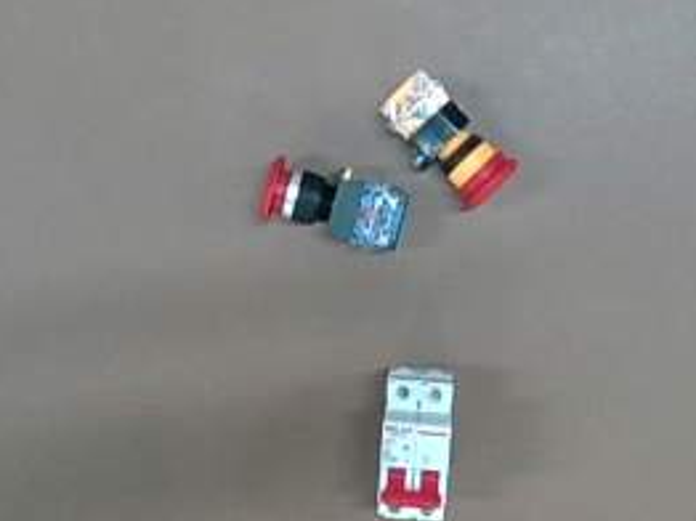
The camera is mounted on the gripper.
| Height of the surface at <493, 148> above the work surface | 0.025m. |
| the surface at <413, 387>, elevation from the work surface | 0.040m. |
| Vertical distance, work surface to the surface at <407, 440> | 0.063m. |
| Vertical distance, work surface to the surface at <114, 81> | 0.000m. |
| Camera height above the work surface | 0.584m. |
